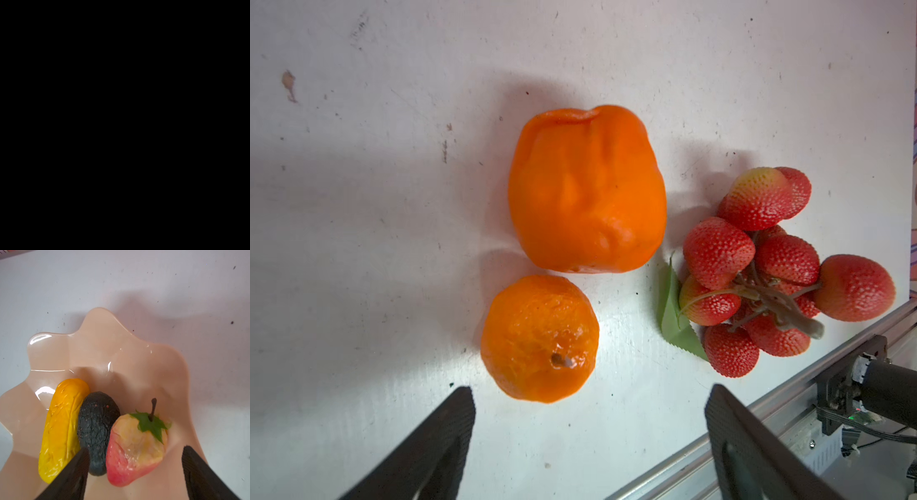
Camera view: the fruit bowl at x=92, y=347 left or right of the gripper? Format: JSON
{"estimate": "left"}
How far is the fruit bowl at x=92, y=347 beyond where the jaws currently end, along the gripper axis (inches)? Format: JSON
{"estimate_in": 4.7}
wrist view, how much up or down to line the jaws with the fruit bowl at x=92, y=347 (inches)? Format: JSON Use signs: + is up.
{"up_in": 1.3}
